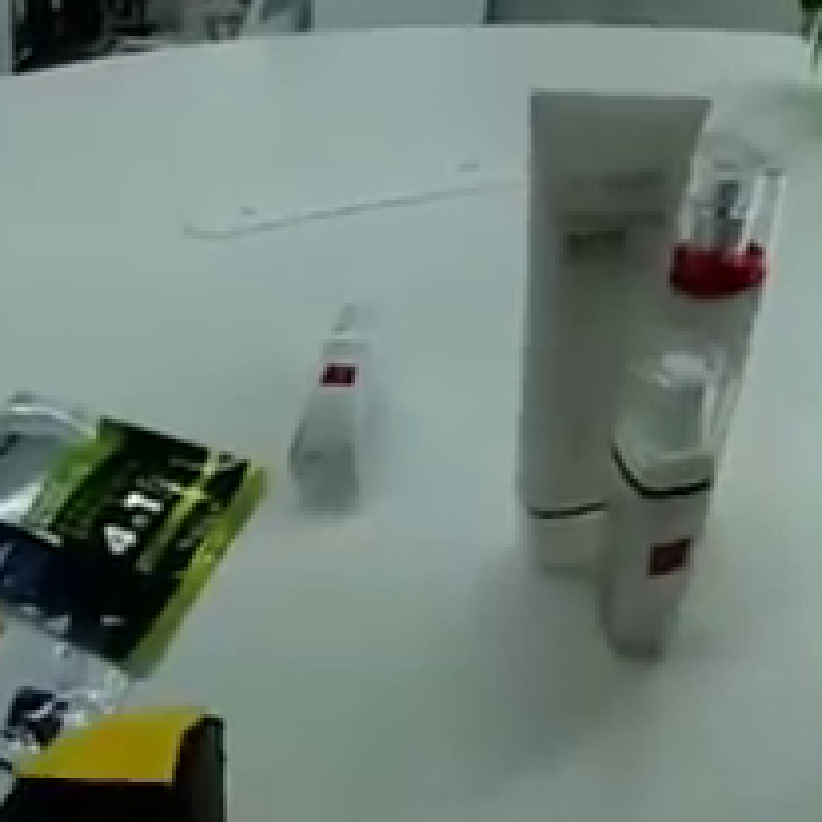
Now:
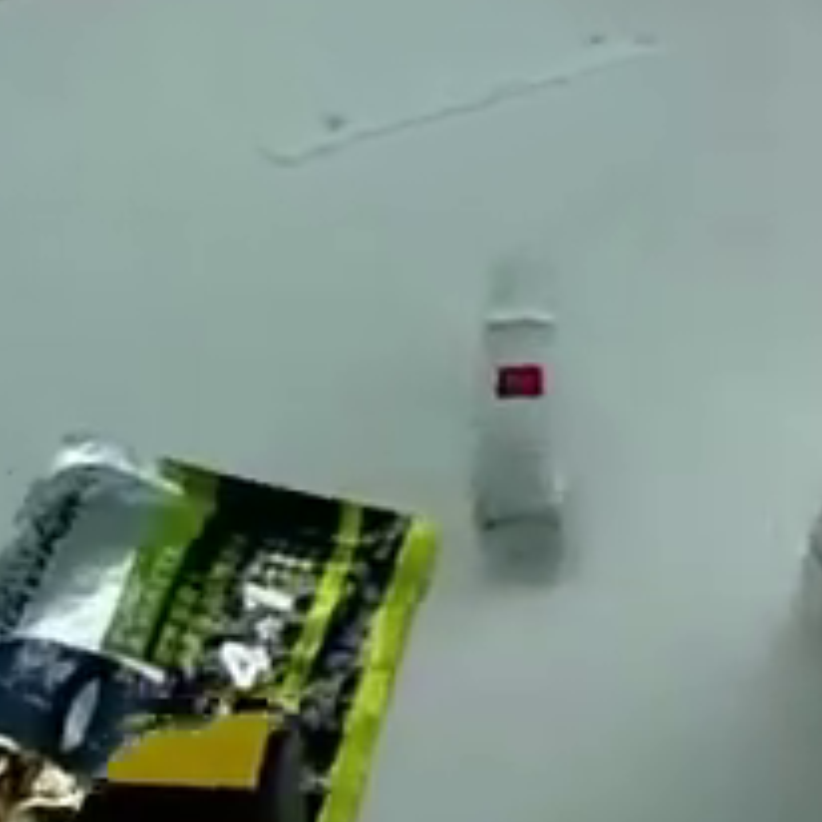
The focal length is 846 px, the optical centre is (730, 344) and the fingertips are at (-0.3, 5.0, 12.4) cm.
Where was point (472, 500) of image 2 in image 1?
[291, 446]
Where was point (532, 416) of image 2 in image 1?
[343, 398]
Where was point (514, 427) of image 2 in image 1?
[328, 403]
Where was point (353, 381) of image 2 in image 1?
[229, 378]
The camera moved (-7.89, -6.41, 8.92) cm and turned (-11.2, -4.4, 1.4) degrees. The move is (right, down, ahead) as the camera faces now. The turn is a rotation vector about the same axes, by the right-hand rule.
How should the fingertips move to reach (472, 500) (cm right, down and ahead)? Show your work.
Same point in image 1: (291, 446)
Lens distortion: large, but it mostly cancels out here
With the camera's turn undone = (291, 446) rotated by (11.2, 4.4, -1.4) degrees = (373, 289)
Parallax in y = 289 - 500 = -211 px
Pixels from centre = 289 - 344 = -55 px
Depth = (focal length * move down - pixels from centre * move ahead) / parallax = (846 * (-6.41) - (-55) * 8.92) / (-211) = (-5422.86 - (-490.6)) / (-211) = -4932.26 / (-211) = 23.4 cm
Right of the camera ≈ -7.5 cm
Down from the camera ≈ 4.5 cm
Offset = (right, down, depth) - fingertips = (-7.5, 4.5, 23.4) - (-0.3, 5.0, 12.4) = (-7.2, -0.5, 11.0) cm
Would the fingertips close on that exact spot? no
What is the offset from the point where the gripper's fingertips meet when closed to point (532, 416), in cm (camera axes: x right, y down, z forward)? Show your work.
Same point in image 1: (343, 398)
Lens distortion: large, but it mostly cancels out here
With the camera's turn undone = (343, 398) rotated by (11.2, 4.4, -1.4) degrees = (417, 241)
Parallax in y = 241 - 416 = -175 px
Pixels from centre = 241 - 344 = -103 px
Depth = (focal length * move down - pixels from centre * move ahead) / parallax = (846 * (-6.41) - (-103) * 8.92) / (-175) = (-5422.86 - (-918.76)) / (-175) = -4504.1 / (-175) = 25.7 cm
Right of the camera = (x - centre x) * depth / focal length = (532 - 730) * 25.7 / 846 = -6.0 cm
Down from the camera = (y - centre y) * depth / focal length = (416 - 344) * 25.7 / 846 = 2.2 cm
Offset = (right, down, depth) - fingertips = (-6.0, 2.2, 25.7) - (-0.3, 5.0, 12.4) = (-5.7, -2.8, 13.3) cm
Would the fingertips close on that exact spot? no
